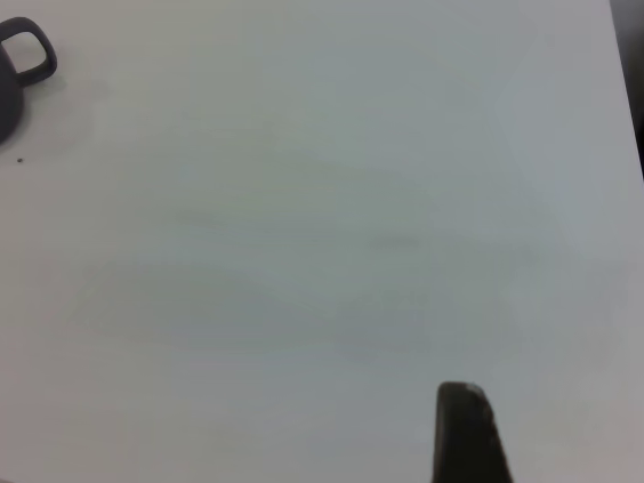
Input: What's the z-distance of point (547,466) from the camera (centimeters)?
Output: Maybe 47.3 centimeters.
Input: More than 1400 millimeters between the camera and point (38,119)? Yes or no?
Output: no
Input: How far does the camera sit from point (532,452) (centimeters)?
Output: About 47.7 centimeters from the camera.
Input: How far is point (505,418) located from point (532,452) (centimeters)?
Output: Around 2.8 centimeters.
